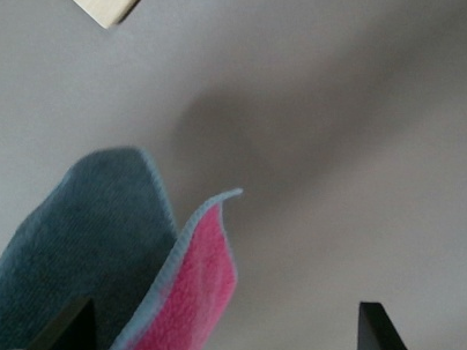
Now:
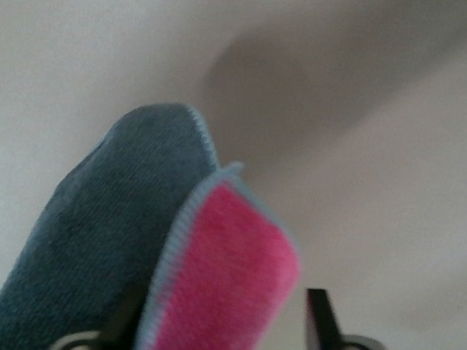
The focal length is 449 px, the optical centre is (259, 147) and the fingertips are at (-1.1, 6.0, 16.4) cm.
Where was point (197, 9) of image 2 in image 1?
[198, 70]
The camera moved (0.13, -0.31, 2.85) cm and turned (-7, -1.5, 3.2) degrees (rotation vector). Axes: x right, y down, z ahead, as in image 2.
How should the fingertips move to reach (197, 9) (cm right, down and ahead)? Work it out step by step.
Same point in image 1: (198, 70)
Lens distortion: small
Corrected for the turn = (198, 70) rotated by (7, 1.5, -3.2) degrees = (203, 16)
Shift in y = 16 − 9 = 7 px, too small to triangulate
Depth by eye ≈ 36.6 cm
Right of the camera = (x − centre x) × depth ÷ focal length = (197 − 259) × 36.6 ÷ 449 = -5.1 cm
Down from the camera = (y − centre y) × depth ÷ focal length = (9 − 147) × 36.6 ÷ 449 = -11.2 cm
Offset = (right, down, depth) − fingertips = (-5.1, -11.2, 36.6) − (-1.1, 6.0, 16.4) = (-4.0, -17.2, 20.2) cm
Would the fingertips close on that exact spot? no
